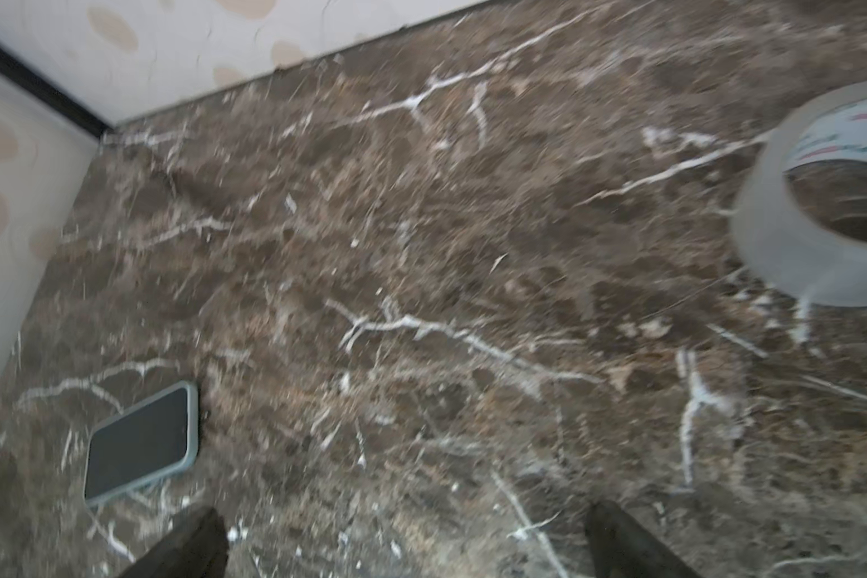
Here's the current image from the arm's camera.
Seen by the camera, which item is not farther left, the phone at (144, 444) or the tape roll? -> the tape roll
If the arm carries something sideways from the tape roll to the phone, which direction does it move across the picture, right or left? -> left
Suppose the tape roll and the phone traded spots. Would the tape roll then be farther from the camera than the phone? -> yes
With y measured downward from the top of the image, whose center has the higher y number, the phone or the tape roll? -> the phone
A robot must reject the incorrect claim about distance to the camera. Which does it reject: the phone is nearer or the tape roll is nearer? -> the phone is nearer
